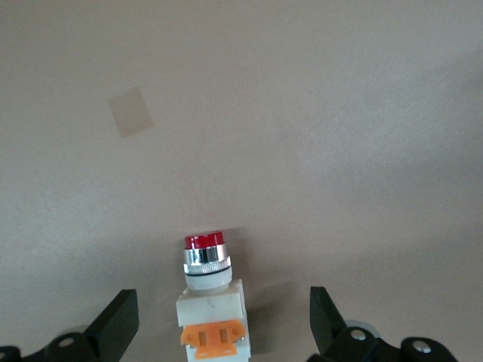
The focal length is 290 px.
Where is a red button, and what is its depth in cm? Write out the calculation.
Pixel: (208, 239)
Endpoints: (185, 243), (223, 237)
Apparent size = √((223 - 185)² + (243 - 237)²) = 38 px
True size ≈ 2.2 cm
Depth = focal length × true size / apparent size = 290 × 2.2 / 38 = 16.8 cm
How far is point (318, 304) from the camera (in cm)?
13.1
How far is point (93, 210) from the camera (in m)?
0.192
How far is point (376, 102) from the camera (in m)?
0.191
